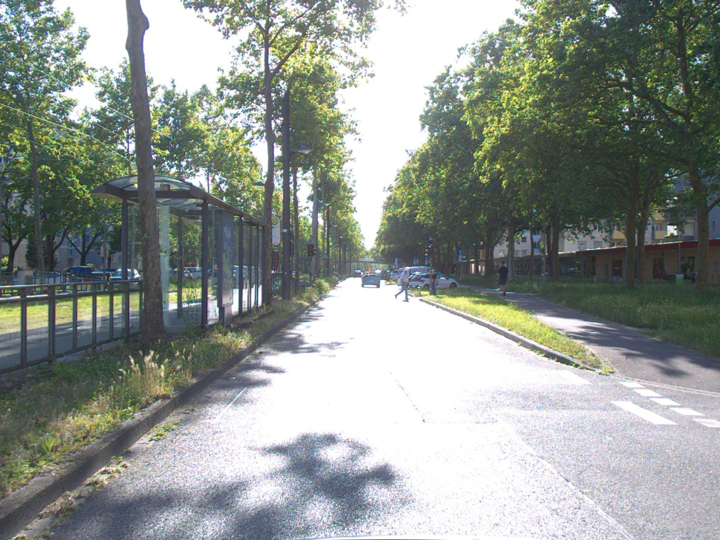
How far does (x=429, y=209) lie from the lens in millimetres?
74202

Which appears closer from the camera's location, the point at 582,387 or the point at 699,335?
the point at 582,387

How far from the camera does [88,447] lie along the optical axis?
18.6ft

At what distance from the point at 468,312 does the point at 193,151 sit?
140 feet

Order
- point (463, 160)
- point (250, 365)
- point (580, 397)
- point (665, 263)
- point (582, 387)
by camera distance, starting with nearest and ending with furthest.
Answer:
point (580, 397) → point (582, 387) → point (250, 365) → point (463, 160) → point (665, 263)

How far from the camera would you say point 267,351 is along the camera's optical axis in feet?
44.9

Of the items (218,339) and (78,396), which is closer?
(78,396)

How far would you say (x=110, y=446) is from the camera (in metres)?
5.84

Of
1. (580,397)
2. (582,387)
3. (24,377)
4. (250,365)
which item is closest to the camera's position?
(24,377)

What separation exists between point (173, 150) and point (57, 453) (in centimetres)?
5516

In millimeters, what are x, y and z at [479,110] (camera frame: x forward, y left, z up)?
(36640, -6083, 7715)

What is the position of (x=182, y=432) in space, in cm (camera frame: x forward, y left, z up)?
(687, 166, -145)

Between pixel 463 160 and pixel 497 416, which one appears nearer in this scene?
pixel 497 416

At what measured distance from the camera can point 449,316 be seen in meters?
24.6

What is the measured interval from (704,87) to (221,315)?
12.5 metres

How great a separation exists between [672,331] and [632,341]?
61.1 inches

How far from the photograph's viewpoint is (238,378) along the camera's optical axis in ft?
33.6

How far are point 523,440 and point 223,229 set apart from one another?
9332mm

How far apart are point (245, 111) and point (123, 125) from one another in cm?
1629

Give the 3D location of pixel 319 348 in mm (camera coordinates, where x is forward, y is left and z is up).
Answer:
(14275, 793, -1472)

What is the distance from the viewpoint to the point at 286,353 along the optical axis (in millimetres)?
13313

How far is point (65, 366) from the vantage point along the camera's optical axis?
27.9 feet

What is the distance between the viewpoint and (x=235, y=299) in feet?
52.2
